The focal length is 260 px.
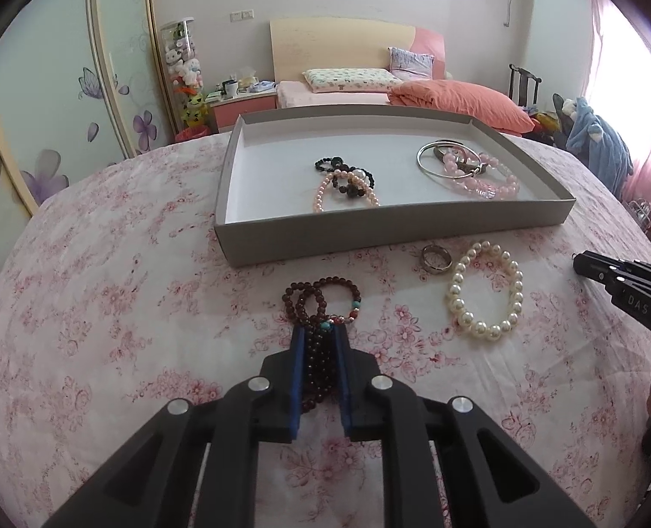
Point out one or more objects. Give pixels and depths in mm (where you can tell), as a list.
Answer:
- silver ring [436,258]
- white pearl bracelet [485,291]
- dark red bead bracelet [320,308]
- grey tray [388,231]: 156 mm
- floral-covered bench [106,312]: 132 mm

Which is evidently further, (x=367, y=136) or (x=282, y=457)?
(x=367, y=136)

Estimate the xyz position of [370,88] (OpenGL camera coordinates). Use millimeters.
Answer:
(306, 1171, -1458)

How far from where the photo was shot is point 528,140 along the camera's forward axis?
36.9 cm

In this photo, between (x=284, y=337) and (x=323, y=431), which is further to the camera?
(x=284, y=337)

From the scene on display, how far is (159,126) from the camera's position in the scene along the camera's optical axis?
1.44 m

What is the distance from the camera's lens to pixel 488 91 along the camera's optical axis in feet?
3.21

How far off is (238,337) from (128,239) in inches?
5.66

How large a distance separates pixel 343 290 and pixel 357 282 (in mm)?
10

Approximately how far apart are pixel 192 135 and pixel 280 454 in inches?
78.26

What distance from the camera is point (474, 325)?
12.6cm

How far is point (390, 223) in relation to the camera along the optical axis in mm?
151

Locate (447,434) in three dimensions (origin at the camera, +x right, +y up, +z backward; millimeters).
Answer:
(35, -48, -57)

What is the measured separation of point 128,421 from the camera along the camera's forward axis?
0.09 meters

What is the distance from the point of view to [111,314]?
0.13 m

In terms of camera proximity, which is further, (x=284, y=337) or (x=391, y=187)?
(x=391, y=187)

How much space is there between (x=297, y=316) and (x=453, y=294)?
9.0 centimetres

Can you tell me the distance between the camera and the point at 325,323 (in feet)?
0.42
